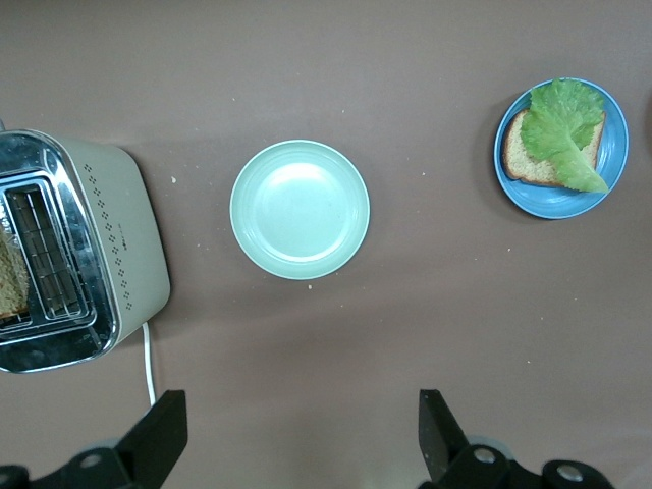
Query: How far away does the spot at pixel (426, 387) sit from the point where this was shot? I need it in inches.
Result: The camera is separated from the spot at pixel (426, 387) by 25 inches.
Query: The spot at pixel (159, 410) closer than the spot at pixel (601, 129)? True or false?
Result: true
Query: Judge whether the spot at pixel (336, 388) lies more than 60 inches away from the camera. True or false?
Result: false
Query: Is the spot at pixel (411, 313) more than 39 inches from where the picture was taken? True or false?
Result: false
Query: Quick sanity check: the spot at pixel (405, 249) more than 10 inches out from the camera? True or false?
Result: true
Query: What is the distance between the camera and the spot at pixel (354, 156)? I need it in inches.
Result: From the look of it, the spot at pixel (354, 156) is 23 inches from the camera.
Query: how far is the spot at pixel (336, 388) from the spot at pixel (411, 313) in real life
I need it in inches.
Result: The straight-line distance between the spot at pixel (411, 313) and the spot at pixel (336, 388) is 7 inches.
